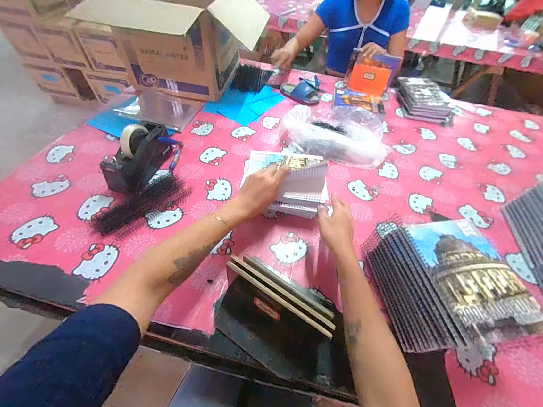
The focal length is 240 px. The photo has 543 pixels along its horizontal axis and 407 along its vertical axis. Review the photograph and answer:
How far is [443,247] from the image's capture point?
42.0 cm

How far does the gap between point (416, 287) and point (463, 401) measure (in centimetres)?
21.6

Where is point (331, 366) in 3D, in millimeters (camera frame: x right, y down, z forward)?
(106, 289, 420)

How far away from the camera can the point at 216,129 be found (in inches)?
32.84

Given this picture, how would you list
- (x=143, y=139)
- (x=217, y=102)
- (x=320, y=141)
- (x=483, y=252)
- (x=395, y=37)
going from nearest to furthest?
(x=483, y=252), (x=143, y=139), (x=320, y=141), (x=217, y=102), (x=395, y=37)

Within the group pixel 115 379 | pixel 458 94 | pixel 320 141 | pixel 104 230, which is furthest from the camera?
pixel 458 94

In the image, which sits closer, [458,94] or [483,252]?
[483,252]

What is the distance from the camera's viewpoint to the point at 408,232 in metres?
0.432

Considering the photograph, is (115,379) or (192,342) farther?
(192,342)

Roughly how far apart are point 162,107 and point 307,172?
745mm

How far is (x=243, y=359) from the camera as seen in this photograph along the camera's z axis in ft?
1.382

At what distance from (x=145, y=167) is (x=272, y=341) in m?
0.528

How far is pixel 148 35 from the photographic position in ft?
2.674

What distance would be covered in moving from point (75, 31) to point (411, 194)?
2598 millimetres

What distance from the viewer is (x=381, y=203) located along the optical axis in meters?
0.677

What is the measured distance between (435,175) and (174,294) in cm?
83.5

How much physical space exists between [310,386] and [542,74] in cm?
284.5

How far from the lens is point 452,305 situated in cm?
35.5

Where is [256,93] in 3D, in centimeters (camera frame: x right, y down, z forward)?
(-6.4, -47.5, 102.0)

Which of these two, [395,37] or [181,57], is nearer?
[181,57]

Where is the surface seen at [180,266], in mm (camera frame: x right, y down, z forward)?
(-141, 98, 369)

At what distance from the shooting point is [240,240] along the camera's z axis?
0.572 meters

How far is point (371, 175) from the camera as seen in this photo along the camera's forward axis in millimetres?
751
